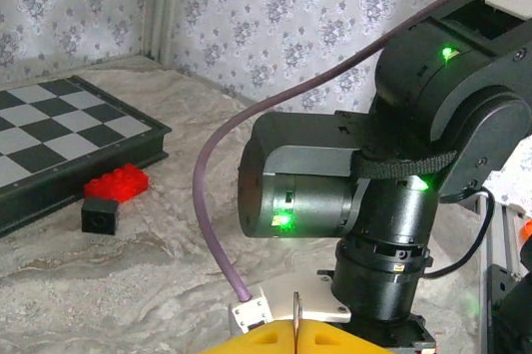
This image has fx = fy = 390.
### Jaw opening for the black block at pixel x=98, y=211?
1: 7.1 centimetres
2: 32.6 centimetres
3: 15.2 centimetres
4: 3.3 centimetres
4

